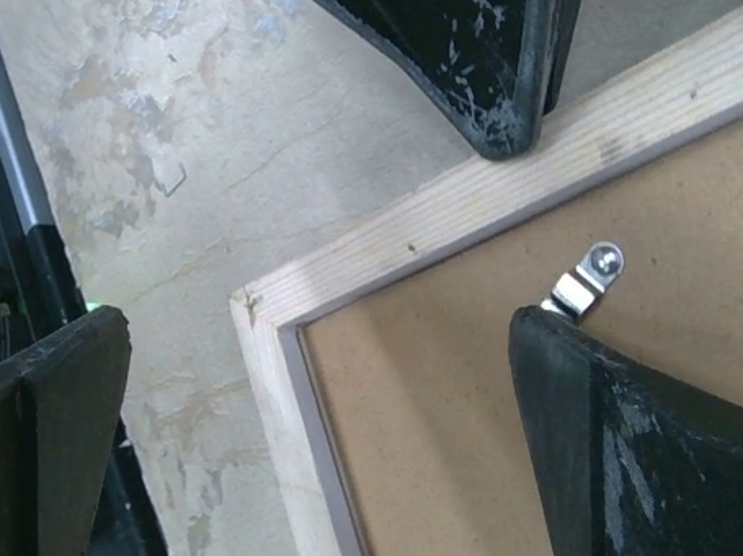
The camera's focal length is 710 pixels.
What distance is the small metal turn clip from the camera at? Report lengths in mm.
Around 145 mm.
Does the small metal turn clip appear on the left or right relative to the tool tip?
Right.
